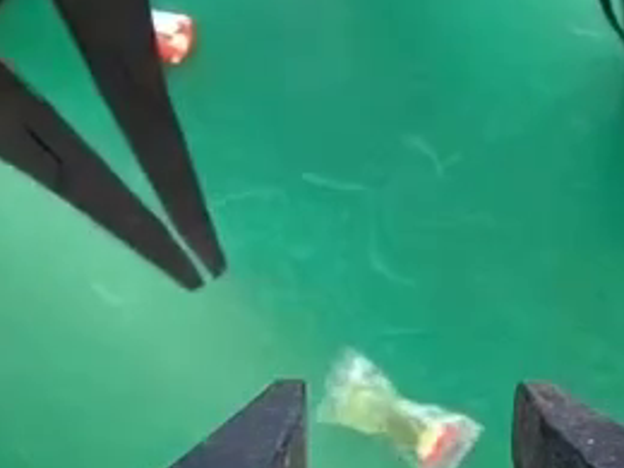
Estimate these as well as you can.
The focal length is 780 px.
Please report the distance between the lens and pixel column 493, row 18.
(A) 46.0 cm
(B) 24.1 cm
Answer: (A)
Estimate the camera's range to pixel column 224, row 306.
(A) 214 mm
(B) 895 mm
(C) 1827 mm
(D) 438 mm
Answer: (D)
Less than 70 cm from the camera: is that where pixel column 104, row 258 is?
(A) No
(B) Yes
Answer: (B)
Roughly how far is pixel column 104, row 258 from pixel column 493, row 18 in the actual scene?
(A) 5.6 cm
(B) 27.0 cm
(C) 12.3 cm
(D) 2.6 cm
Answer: (B)
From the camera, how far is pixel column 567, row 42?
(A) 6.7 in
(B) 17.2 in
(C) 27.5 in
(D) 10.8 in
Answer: (B)
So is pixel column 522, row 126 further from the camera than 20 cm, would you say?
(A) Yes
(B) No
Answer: (A)
